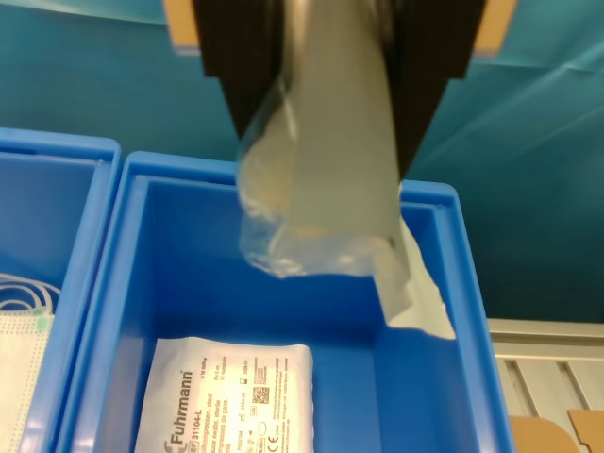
From where the camera stands, is point column 20, row 300 or point column 140, row 296 closer?
(A) point column 140, row 296
(B) point column 20, row 300
A

Find out if the white cotton packet near column 226, row 401 is farther than 700 mm from the camera
(A) Yes
(B) No
B

From this vantage point, how far off is the bin near column 420, row 377?
(A) 268 mm
(B) 423 mm
A

Estimate how far from the lens point column 574, row 96 is.
(A) 255 mm
(B) 154 mm
(C) 421 mm
C

Check whether the distance from the camera to point column 562, row 389 exceeds 690 mm.
(A) No
(B) Yes
A

Which is the more faraway one, point column 151, row 90 or point column 40, row 248?
(A) point column 40, row 248
(B) point column 151, row 90
B

How far are the white cotton packet near column 226, row 401 and the bin near column 420, row 377 from each other?
(A) 256 mm
(B) 155 mm
(C) 56 mm
(D) 93 mm
D

